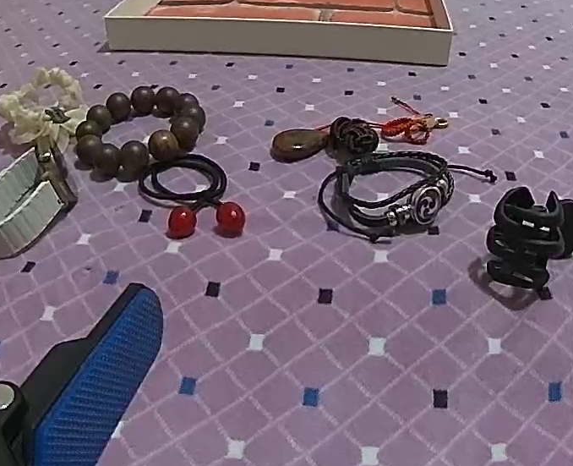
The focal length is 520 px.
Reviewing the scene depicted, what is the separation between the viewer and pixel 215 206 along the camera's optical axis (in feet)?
0.959

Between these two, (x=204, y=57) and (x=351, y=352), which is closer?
(x=351, y=352)

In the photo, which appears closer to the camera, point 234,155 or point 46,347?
point 46,347

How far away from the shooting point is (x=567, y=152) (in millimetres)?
318

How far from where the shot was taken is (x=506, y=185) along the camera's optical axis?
0.972 ft

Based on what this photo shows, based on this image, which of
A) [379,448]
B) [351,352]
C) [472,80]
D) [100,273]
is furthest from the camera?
[472,80]

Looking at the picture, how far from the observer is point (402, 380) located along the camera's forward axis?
0.213m

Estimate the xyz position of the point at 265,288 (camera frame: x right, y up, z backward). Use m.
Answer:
(-0.010, -0.027, -0.251)

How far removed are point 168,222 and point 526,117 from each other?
269 mm

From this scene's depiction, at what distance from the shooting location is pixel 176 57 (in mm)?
457

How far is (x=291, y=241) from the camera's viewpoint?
272 millimetres

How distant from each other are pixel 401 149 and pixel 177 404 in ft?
0.690

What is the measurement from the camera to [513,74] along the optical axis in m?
0.418

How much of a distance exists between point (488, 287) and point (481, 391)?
0.055 meters

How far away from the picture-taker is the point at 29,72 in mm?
446

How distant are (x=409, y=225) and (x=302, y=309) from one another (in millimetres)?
77

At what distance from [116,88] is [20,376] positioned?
266 mm

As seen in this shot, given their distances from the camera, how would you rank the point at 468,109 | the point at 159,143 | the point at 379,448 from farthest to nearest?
1. the point at 468,109
2. the point at 159,143
3. the point at 379,448

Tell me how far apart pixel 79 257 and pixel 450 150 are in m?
0.236

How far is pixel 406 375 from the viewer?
214mm

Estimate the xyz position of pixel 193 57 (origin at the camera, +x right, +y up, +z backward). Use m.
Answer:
(-0.089, 0.156, -0.454)

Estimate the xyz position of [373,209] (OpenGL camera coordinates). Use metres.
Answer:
(0.048, 0.013, -0.283)

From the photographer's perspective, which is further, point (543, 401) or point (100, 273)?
point (100, 273)
